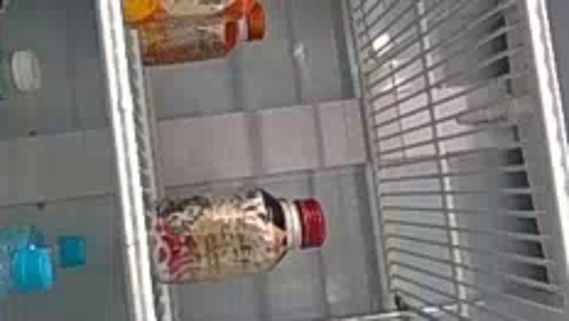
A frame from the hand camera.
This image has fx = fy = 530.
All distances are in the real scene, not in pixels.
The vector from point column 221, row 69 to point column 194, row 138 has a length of 11 centimeters.
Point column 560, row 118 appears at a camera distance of 38 centimeters.
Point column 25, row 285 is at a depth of 37 centimeters.
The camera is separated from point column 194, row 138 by 69 centimeters.
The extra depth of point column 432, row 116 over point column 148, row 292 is 22 centimeters.
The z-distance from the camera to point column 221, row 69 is 73 centimeters.
